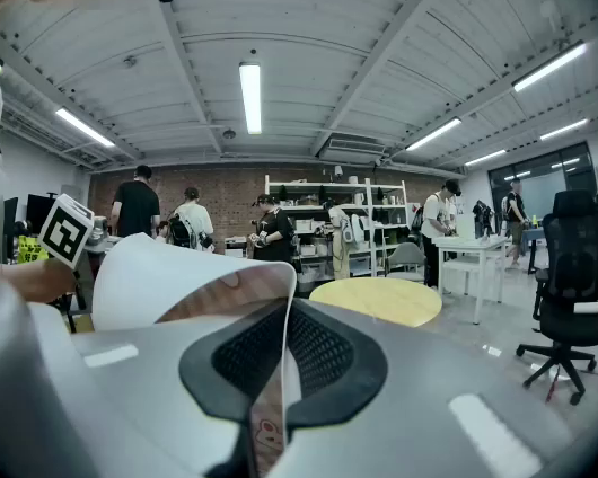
Input: So how far away from us is pixel <414, 257> in this picture (metres)?
Output: Approx. 1.94 m
Input: Point to a yellow tabletop. If it isn't there, say "missing".
Output: <393, 299>
